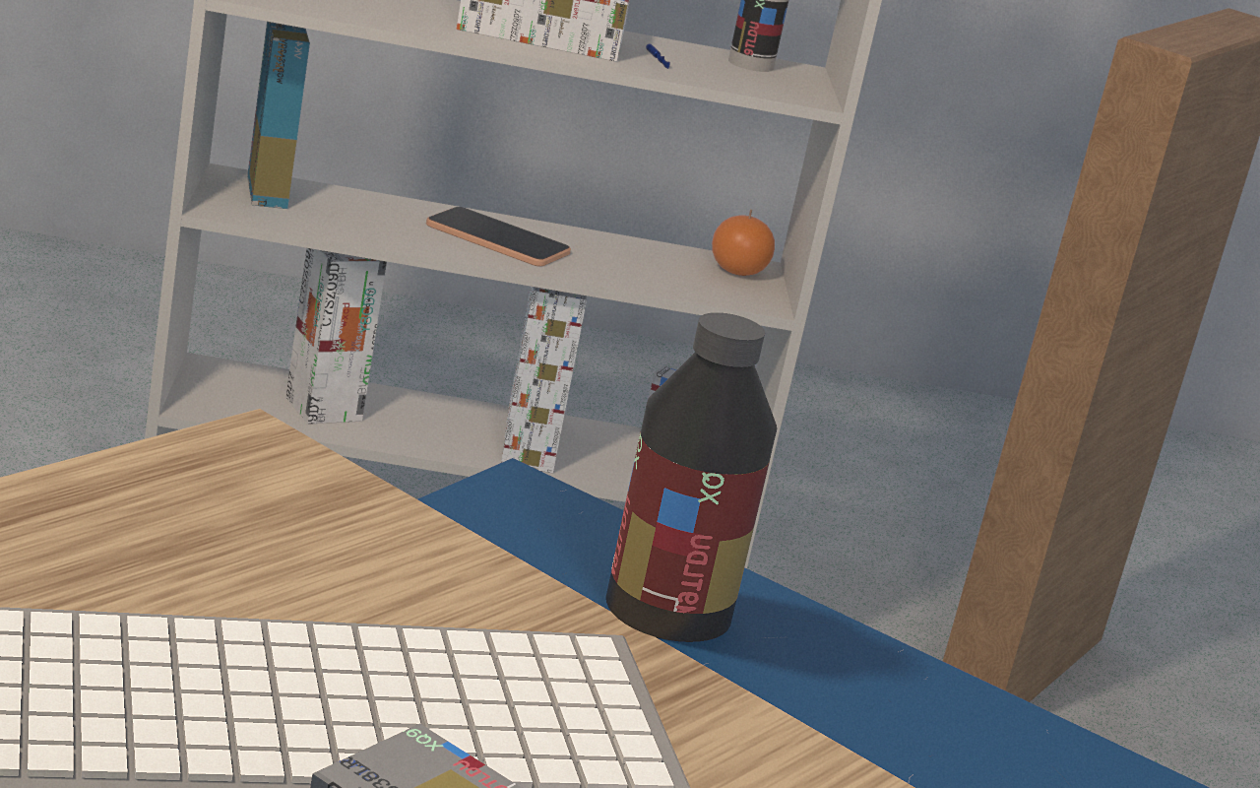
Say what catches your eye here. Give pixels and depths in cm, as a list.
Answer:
- bottle (695, 489): 96.4 cm

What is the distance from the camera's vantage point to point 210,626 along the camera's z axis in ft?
2.941

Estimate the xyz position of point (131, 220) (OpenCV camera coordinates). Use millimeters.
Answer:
(-793, -276, 3477)

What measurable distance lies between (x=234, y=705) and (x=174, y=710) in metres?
0.024

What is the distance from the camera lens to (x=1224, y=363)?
11.845 ft

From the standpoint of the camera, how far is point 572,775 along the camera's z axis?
84.7 cm

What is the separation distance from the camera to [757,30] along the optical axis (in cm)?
235.0

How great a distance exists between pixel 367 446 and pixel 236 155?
114.9 cm

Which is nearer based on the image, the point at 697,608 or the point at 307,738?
the point at 307,738

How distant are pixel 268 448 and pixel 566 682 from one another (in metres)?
0.256

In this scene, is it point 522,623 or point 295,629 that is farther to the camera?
point 522,623

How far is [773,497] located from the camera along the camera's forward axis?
10.156 ft

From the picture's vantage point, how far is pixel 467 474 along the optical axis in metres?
2.431

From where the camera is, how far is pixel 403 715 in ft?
2.831

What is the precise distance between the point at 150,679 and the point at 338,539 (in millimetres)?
182

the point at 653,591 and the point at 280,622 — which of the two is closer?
the point at 280,622

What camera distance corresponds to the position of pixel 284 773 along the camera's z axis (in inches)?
32.16

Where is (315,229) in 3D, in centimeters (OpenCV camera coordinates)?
(-33.7, -17.5, 234.1)
